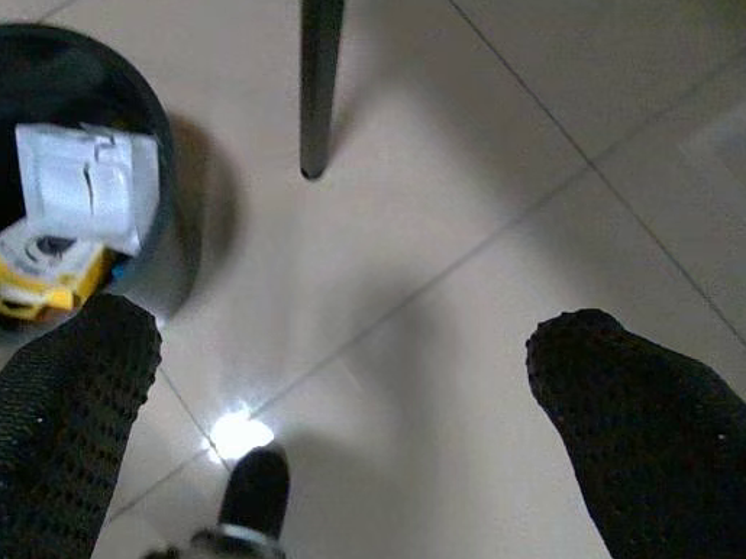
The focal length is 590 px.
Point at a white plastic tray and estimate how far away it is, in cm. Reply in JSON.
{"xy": [83, 180], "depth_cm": 52.0}
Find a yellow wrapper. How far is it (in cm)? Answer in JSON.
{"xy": [34, 272], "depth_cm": 51.6}
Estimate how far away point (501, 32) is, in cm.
69.9
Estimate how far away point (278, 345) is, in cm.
64.4
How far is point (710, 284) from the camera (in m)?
0.65
